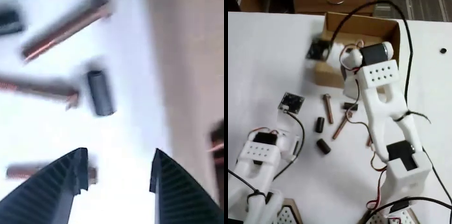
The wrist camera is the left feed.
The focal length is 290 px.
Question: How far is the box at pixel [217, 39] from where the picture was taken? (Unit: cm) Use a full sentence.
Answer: In this image, the depth of the box at pixel [217, 39] is roughly 23.2 cm.

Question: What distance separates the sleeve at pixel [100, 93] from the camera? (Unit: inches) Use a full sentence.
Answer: The distance from the camera to the sleeve at pixel [100, 93] is 8.5 in.

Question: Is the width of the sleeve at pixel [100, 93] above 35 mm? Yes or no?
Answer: no

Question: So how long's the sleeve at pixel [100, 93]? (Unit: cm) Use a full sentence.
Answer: The physical length of the sleeve at pixel [100, 93] comes to roughly 3.6 cm.

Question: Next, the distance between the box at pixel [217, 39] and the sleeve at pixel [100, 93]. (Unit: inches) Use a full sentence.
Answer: The sleeve at pixel [100, 93] lies at a distance from the box at pixel [217, 39] of about 4.1 in.

